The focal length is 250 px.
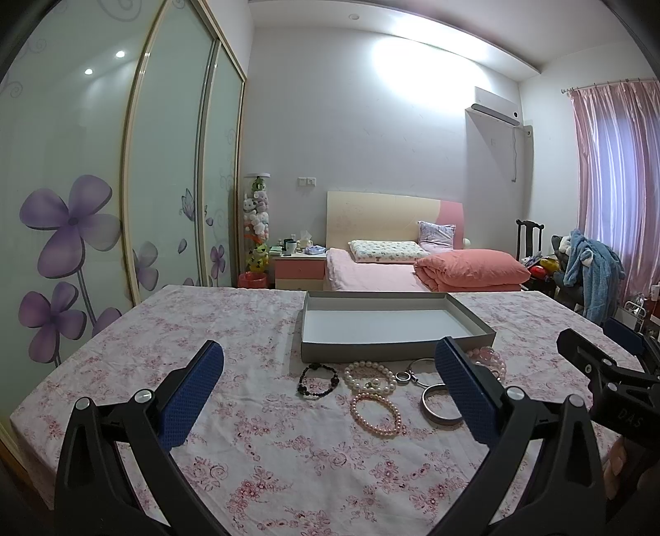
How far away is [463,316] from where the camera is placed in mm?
471

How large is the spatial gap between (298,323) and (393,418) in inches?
10.46

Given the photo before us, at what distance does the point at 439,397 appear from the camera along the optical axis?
0.275m

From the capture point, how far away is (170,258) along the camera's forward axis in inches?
47.96

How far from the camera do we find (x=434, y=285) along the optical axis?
153.7 centimetres

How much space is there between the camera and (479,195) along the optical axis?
2.528 m

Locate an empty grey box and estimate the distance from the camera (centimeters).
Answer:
(317, 351), 34.4 centimeters

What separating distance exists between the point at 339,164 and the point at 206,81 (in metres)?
1.487

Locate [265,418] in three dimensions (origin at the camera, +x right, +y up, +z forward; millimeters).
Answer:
(-70, -167, 241)

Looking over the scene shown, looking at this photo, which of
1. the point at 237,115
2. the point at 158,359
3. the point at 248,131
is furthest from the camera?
the point at 248,131

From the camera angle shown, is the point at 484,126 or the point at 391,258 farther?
the point at 484,126

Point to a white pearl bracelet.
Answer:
(369, 374)

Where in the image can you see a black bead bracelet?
(317,382)

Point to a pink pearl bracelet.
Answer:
(376, 414)

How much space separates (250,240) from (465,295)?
2.030 meters

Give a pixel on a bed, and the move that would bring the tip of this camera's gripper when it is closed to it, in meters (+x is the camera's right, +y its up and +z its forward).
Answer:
[408, 270], offset (0.625, 0.017, 1.805)

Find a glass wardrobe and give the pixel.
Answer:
(103, 186)

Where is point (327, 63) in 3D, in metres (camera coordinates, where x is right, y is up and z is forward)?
(-0.017, 2.177, 2.062)

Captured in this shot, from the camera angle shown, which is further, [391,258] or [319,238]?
[319,238]

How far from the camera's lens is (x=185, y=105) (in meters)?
1.112

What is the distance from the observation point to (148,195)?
948mm

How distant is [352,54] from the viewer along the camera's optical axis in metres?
2.041

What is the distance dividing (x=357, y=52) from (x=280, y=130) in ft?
4.230
